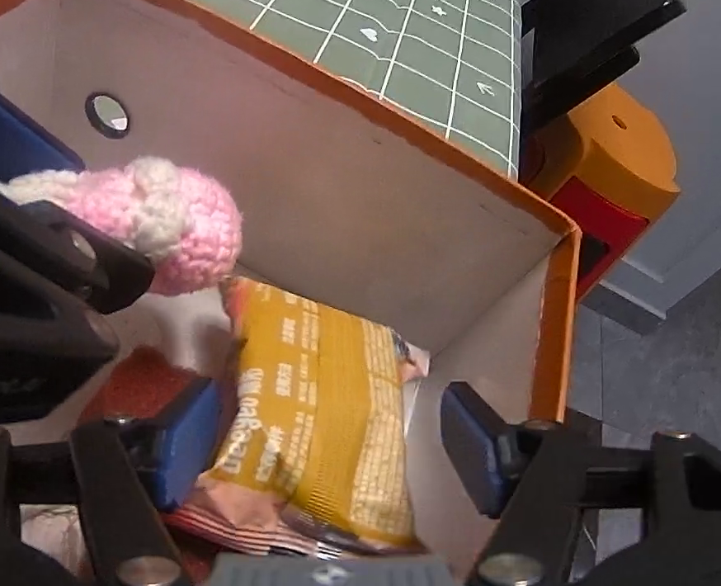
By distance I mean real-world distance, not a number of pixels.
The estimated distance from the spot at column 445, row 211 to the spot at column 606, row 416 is 131.2 cm.
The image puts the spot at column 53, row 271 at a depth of 9.1 cm.
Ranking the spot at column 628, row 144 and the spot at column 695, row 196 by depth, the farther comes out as the spot at column 695, row 196.
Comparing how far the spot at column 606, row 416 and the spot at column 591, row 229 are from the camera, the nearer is the spot at column 591, row 229.
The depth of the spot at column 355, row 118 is 20.2 cm.
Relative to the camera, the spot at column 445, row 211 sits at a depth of 21.8 cm.
